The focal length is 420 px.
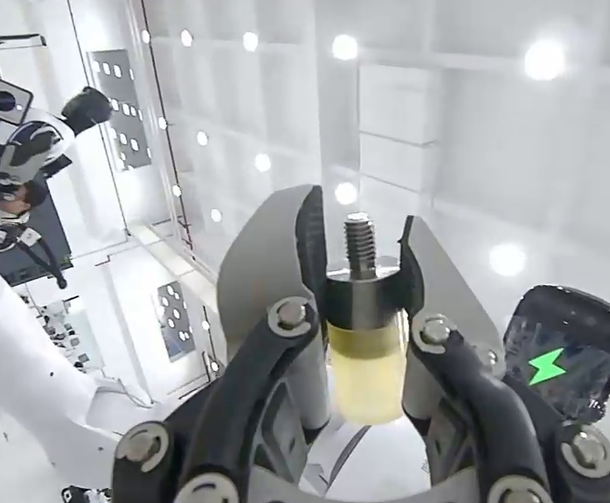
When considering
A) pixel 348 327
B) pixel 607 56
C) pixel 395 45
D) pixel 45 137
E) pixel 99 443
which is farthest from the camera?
pixel 395 45

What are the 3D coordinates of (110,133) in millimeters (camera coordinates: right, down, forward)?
(-3365, -2049, 7557)

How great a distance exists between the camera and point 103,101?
2.29 m

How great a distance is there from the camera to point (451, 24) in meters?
3.88

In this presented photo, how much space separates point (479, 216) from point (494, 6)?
2.06 meters

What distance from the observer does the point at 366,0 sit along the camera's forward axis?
4522 mm

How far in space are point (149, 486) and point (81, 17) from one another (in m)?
8.66

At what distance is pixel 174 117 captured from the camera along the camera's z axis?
25.620 ft

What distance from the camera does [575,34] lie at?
3097 mm

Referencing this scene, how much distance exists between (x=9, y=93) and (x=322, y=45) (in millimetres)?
5267

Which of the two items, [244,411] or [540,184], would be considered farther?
[540,184]

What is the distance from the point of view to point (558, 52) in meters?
3.25

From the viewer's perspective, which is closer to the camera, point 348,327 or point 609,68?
point 348,327

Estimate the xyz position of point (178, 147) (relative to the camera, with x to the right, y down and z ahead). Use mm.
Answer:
(-2338, -1935, 8022)

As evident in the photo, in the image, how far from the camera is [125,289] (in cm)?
736.7

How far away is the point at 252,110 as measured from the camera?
6.39m

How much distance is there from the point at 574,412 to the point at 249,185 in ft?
21.84

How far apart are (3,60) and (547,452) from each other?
7.86 m

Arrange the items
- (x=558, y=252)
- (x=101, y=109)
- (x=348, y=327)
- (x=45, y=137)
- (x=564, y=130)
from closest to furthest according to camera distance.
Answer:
1. (x=348, y=327)
2. (x=45, y=137)
3. (x=101, y=109)
4. (x=564, y=130)
5. (x=558, y=252)

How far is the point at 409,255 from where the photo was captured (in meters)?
0.12

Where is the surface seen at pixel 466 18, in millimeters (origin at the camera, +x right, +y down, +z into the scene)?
(1546, -2256, 3759)

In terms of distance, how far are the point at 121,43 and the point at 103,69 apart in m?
0.58
